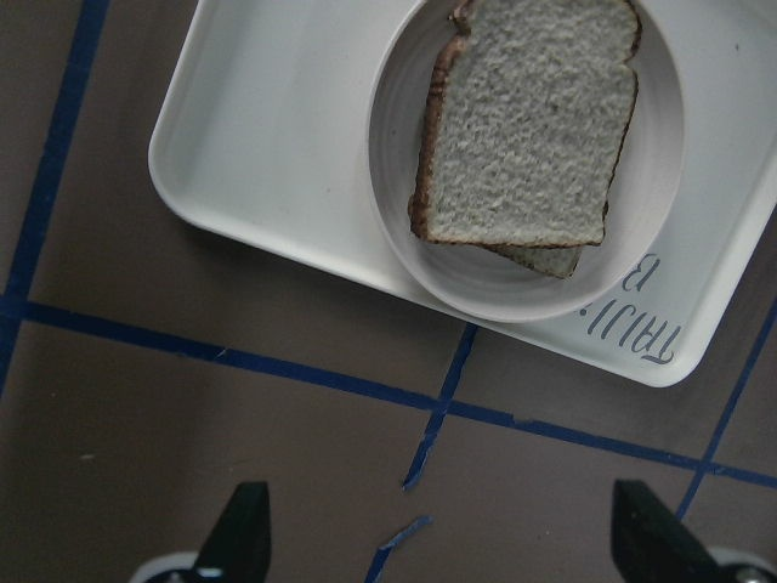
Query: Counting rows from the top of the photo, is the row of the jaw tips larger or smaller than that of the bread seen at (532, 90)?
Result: Larger
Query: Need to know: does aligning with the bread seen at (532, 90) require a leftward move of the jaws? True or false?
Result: False
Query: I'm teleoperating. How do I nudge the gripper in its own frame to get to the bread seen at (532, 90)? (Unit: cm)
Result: right: 5.5 / up: 14.2 / forward: 13.0
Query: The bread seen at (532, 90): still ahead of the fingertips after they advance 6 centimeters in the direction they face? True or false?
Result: True
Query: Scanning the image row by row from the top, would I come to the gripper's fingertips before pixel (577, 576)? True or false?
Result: True
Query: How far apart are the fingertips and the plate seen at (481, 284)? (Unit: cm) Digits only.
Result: 19.4
